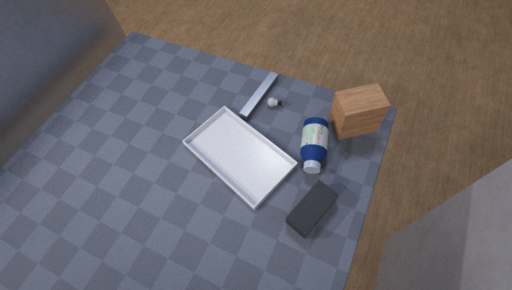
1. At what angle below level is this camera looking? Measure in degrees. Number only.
60
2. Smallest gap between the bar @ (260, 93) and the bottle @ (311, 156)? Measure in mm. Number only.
114
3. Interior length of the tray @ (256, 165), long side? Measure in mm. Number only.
202
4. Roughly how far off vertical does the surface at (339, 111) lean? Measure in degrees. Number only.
0
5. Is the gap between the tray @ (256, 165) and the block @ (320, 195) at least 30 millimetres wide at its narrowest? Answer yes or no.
yes
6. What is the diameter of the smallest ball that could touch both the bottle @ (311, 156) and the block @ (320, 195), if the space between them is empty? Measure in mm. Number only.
19
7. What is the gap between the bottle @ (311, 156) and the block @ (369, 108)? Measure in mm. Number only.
14
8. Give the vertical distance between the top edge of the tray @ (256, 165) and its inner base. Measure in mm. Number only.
12
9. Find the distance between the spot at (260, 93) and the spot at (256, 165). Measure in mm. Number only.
170
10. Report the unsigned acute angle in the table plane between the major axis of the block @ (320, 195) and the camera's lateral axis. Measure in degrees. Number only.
47
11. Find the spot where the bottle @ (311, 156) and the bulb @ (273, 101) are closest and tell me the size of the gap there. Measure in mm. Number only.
70
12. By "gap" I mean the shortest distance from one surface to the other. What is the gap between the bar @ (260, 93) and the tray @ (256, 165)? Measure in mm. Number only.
7
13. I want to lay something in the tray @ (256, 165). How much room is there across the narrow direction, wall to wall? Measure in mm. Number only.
115
